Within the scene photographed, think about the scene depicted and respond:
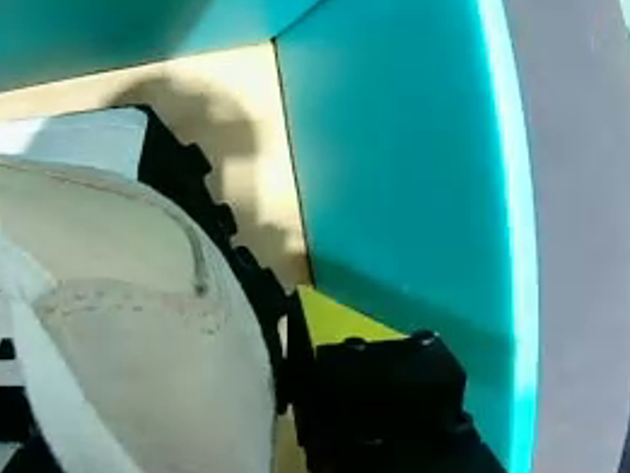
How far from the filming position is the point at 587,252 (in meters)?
0.32

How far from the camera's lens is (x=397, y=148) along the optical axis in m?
0.14

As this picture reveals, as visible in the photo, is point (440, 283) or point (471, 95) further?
point (440, 283)

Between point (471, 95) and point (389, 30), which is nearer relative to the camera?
point (471, 95)

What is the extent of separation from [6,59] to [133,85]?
0.07 meters

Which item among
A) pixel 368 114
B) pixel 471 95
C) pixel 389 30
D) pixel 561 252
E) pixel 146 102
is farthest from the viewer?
pixel 561 252

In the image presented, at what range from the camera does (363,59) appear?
141 millimetres

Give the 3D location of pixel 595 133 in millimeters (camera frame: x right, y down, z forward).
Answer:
(192, -57, 307)

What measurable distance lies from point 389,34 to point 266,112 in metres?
0.10

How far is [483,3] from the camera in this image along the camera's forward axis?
0.09 m

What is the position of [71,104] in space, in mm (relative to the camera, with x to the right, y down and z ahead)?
(-97, -50, 183)

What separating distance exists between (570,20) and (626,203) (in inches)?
5.54

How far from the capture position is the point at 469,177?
0.11 m

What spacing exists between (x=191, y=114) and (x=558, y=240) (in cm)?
23.9

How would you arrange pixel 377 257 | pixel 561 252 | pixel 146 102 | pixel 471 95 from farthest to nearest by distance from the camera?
pixel 561 252 → pixel 146 102 → pixel 377 257 → pixel 471 95

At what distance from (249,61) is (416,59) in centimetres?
10.9

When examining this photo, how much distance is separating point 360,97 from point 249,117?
75 mm

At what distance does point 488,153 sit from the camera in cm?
10.3

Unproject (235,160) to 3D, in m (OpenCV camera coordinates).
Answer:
(-0.034, -0.032, 0.213)

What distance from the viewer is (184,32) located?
152 millimetres

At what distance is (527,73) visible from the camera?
27.6 centimetres

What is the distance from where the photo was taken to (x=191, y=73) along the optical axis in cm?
19.8

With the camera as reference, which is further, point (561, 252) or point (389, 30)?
point (561, 252)
